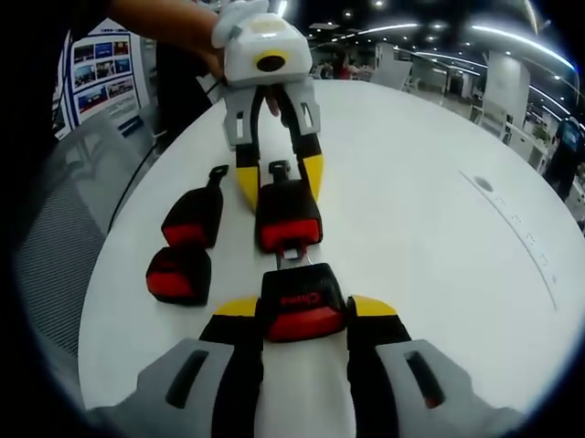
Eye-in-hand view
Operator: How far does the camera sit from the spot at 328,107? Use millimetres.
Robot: The camera is 524 millimetres from the spot at 328,107.
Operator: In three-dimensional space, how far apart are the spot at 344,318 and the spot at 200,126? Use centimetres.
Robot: Just about 63.4 centimetres.
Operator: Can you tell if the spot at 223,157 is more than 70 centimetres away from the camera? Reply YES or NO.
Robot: NO.
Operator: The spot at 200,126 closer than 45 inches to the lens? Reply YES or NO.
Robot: YES.
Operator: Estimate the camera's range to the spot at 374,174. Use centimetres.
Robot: Depth: 24.4 centimetres.
